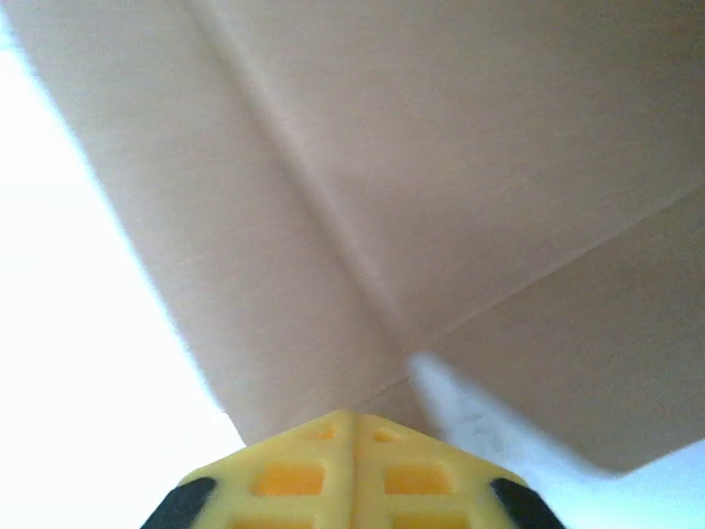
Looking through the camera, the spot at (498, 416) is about 10.7 cm away.
